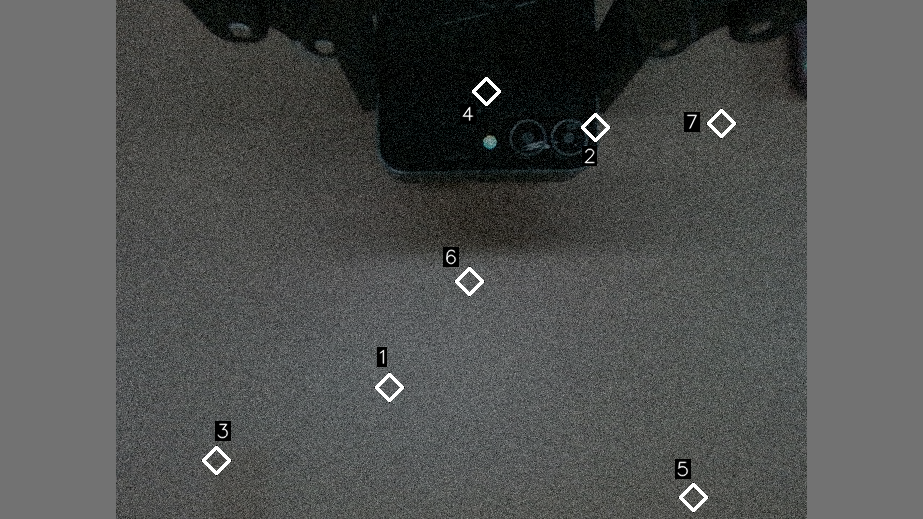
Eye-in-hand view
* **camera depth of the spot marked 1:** 17.5 cm.
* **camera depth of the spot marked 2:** 13.4 cm.
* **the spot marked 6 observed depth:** 18.0 cm.
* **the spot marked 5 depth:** 17.1 cm.
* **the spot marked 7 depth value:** 18.7 cm.
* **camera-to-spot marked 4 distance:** 13.5 cm.
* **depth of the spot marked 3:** 17.2 cm.
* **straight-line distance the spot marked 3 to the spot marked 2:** 19.6 cm.
